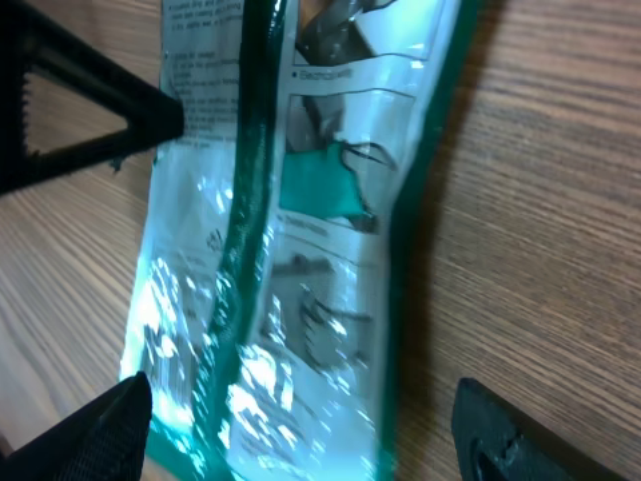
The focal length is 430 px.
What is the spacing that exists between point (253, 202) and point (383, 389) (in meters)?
0.08

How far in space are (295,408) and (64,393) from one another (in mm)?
207

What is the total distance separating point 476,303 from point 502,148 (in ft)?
0.15

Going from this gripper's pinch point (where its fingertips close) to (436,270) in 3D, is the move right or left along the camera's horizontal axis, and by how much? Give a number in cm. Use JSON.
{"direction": "right", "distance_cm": 4.0}

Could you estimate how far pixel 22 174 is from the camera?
0.14 metres

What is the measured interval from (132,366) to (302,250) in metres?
0.12

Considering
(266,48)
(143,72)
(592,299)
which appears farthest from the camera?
(143,72)

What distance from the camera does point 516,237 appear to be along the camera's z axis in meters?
0.12

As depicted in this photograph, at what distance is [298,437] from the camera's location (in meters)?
0.15

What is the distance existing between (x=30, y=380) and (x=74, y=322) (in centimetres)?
8.8

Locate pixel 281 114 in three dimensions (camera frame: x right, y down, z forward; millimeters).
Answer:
(-14, -43, 147)

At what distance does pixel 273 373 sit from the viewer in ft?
0.50

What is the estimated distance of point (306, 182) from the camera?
141mm

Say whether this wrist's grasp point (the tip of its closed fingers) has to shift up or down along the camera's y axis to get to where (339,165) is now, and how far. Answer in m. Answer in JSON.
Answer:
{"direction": "up", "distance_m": 0.058}

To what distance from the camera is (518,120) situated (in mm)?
119

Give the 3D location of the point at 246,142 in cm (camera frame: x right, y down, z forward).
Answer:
(-2.7, -3.6, 15.9)

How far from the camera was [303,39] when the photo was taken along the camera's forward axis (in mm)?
140

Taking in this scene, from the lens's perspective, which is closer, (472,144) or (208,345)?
(472,144)

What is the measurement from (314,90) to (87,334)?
0.20 metres

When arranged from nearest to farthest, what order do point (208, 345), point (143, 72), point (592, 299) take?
point (592, 299) < point (208, 345) < point (143, 72)

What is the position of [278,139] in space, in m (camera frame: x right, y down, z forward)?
(-0.015, -0.035, 0.148)

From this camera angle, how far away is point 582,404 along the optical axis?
0.379ft

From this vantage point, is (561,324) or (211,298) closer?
(561,324)

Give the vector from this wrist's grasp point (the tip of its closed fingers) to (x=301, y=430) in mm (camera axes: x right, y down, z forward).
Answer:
(-2, 30, 53)

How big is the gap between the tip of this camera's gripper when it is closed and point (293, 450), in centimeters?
6.7

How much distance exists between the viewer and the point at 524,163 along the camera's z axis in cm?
11.9

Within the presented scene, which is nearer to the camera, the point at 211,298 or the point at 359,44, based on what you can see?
the point at 359,44
